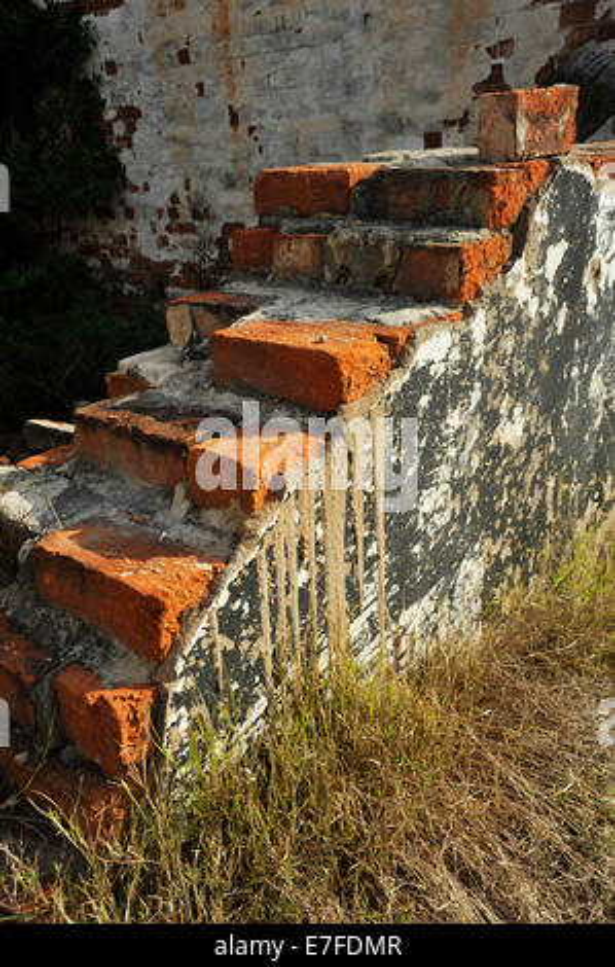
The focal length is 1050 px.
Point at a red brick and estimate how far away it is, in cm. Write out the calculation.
Location: (303, 361)
Edge pixels: (212, 356), (389, 365)
Apparent size = sqrt((389 - 212)^2 + (365 - 356)^2) = 177 px
Actual size: about 19.8 cm
Depth = focal length * actual size / apparent size = 1050 * 19.8 / 177 = 117.5 cm
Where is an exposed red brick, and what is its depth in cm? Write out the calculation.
Location: (455, 194)
Edge pixels: (363, 200), (544, 180)
Apparent size = sqrt((544 - 363)^2 + (200 - 180)^2) = 182 px
Actual size: about 23.3 cm
Depth = focal length * actual size / apparent size = 1050 * 23.3 / 182 = 134.4 cm
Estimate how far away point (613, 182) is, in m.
1.53
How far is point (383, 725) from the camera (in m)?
1.14
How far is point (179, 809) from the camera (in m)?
1.04
